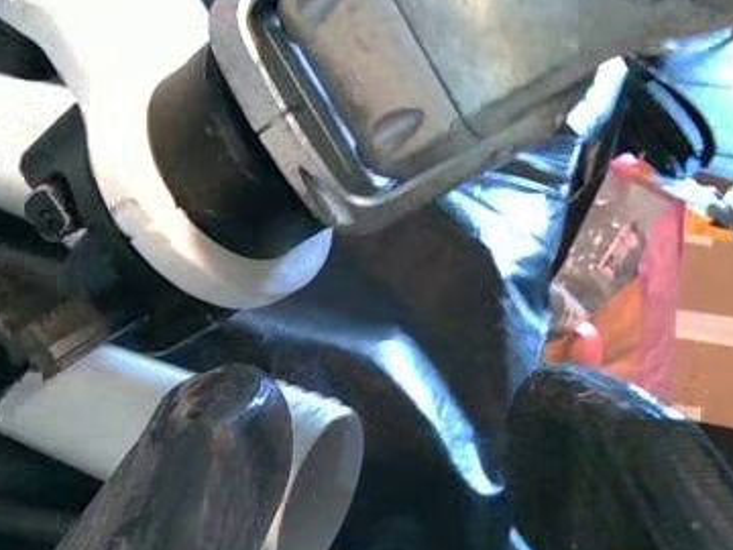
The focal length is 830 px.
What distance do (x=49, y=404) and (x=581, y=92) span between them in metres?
0.152

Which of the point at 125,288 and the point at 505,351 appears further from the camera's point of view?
the point at 505,351

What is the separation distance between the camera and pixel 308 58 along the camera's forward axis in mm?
141

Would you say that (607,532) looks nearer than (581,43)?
Yes

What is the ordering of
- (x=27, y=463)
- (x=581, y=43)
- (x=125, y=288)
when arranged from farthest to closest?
(x=27, y=463) > (x=125, y=288) > (x=581, y=43)

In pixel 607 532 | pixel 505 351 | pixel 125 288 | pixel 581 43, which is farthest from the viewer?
pixel 505 351

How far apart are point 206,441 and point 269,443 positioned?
1.7 centimetres

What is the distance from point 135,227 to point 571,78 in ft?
0.274

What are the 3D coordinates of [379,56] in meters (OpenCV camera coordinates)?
(0.002, -0.035, 0.136)

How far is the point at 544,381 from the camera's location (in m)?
0.093

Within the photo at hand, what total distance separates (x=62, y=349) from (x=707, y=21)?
0.138 meters

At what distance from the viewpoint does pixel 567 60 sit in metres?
0.131

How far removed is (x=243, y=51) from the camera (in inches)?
5.51

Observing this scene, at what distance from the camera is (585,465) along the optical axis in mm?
80

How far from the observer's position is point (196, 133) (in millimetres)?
154

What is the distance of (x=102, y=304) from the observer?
17.9 cm

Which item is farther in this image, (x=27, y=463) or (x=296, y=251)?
(x=27, y=463)

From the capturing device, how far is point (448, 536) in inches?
8.73

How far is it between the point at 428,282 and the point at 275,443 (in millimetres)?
221

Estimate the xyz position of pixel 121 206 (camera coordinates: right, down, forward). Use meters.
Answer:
(-0.047, -0.013, 0.157)

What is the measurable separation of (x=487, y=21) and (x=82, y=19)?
86 mm

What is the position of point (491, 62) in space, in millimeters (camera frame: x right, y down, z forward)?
(20, -33, 133)

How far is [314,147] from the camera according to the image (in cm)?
14.1
